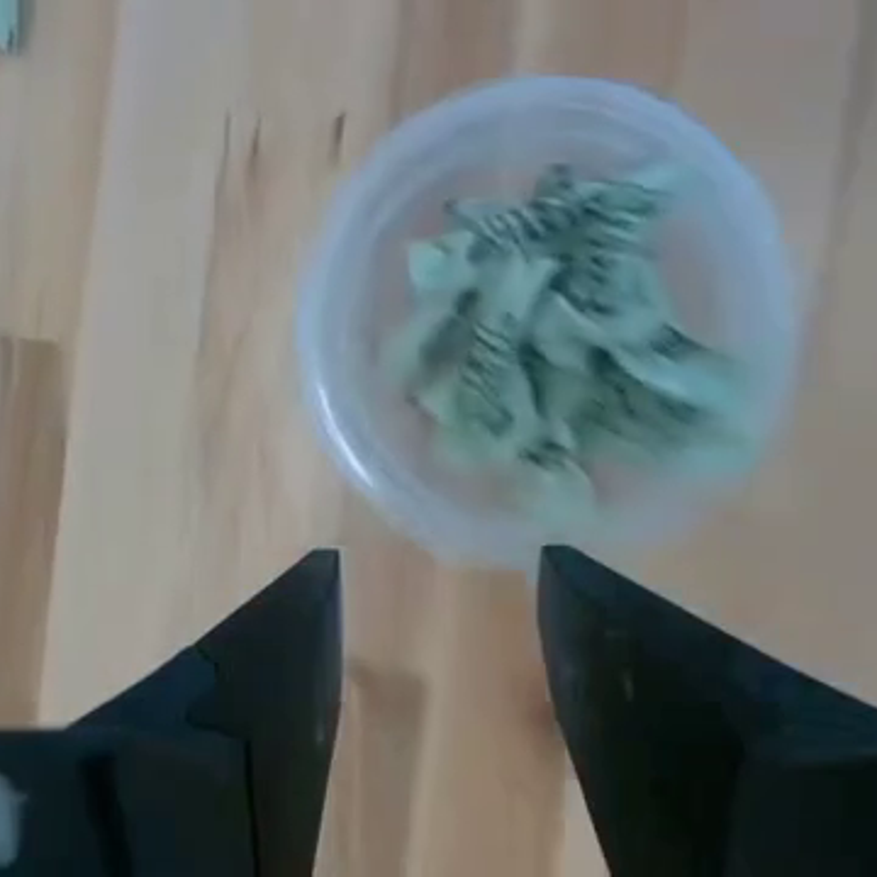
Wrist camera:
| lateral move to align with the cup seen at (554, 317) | Right by 2.8 centimeters |
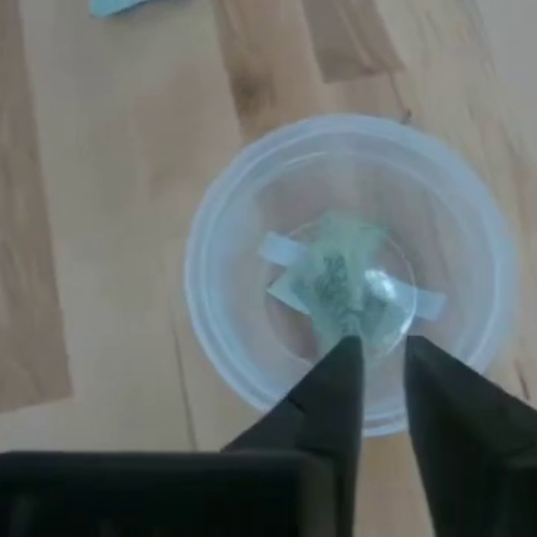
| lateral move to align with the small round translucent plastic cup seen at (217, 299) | Left by 5.0 centimeters |
